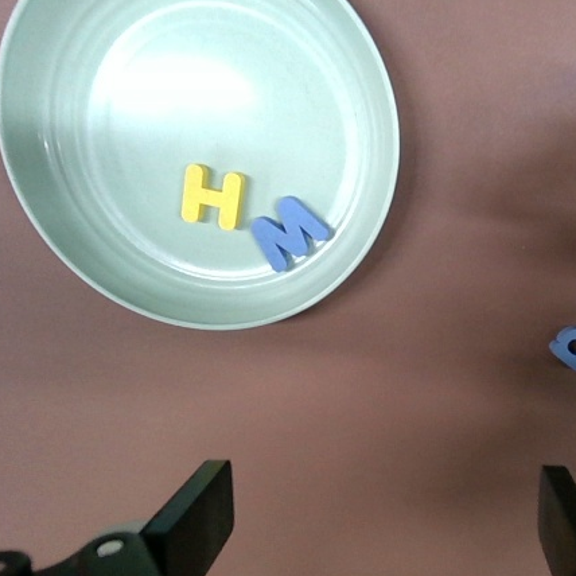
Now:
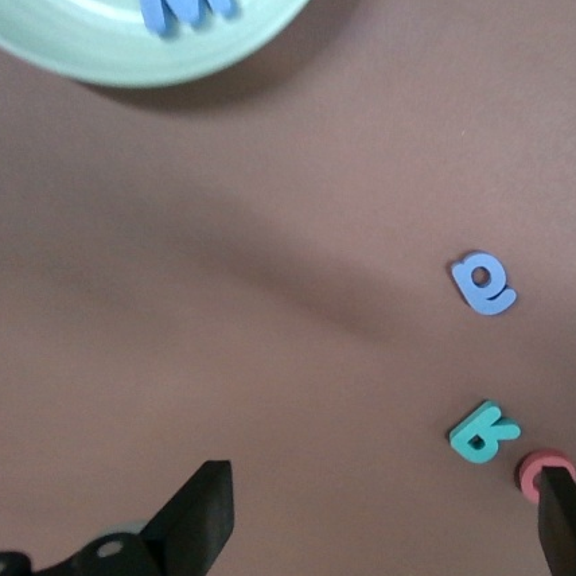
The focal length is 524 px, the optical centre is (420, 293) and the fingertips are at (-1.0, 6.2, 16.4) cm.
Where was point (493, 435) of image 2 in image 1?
out of view
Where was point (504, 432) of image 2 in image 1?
out of view
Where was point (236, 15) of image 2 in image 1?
[331, 235]
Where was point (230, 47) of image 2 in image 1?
[340, 264]
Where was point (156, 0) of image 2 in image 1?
[275, 249]
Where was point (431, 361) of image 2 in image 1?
[558, 419]
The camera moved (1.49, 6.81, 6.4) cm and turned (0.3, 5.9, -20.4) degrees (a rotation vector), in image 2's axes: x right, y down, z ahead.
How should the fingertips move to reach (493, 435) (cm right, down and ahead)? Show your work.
Same point in image 1: out of view, so can't triangulate
Depth by eye: about 28.6 cm
Right of the camera = (x - centre x) * depth / focal length = (493 - 420) * 28.6 / 524 = 4.0 cm
Down from the camera = (y - centre y) * depth / focal length = (435 - 293) * 28.6 / 524 = 7.8 cm
Offset = (right, down, depth) - fingertips = (4.0, 7.8, 28.6) - (-1.0, 6.2, 16.4) = (5.0, 1.6, 12.2) cm
Would closing now pinch that exact spot? no
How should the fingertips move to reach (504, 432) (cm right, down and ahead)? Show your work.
Same point in image 1: out of view, so can't triangulate
Depth by eye: about 28.5 cm
Right of the camera = (x - centre x) * depth / focal length = (504 - 420) * 28.5 / 524 = 4.6 cm
Down from the camera = (y - centre y) * depth / focal length = (432 - 293) * 28.5 / 524 = 7.6 cm
Offset = (right, down, depth) - fingertips = (4.6, 7.6, 28.5) - (-1.0, 6.2, 16.4) = (5.6, 1.4, 12.1) cm
Would closing now pinch that exact spot? no
